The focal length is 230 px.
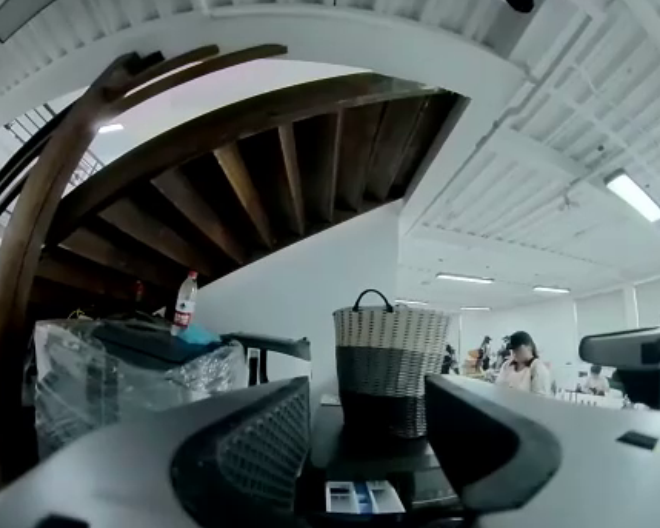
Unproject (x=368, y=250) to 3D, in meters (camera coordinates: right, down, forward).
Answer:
(0.359, -0.131, 2.148)

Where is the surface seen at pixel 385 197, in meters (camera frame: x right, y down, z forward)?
(0.545, -0.668, 2.216)

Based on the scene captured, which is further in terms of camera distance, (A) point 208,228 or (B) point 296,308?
(B) point 296,308

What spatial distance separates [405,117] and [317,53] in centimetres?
63.4

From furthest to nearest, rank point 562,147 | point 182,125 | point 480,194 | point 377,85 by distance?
point 480,194
point 562,147
point 377,85
point 182,125

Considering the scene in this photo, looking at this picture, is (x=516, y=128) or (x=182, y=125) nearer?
(x=182, y=125)

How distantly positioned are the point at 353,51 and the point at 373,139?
1.662 feet

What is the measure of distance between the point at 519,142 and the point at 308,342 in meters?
2.12

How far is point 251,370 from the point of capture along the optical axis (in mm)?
1291

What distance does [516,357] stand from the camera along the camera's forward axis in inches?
56.71

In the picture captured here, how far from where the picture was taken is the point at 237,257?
189.7 centimetres

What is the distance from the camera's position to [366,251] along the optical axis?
2143mm

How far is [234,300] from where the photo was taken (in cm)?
196.7

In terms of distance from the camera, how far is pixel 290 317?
1969 millimetres

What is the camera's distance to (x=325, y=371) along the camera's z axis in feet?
6.15

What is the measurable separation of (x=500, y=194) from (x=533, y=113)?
103.3 cm

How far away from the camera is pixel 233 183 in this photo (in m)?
1.10
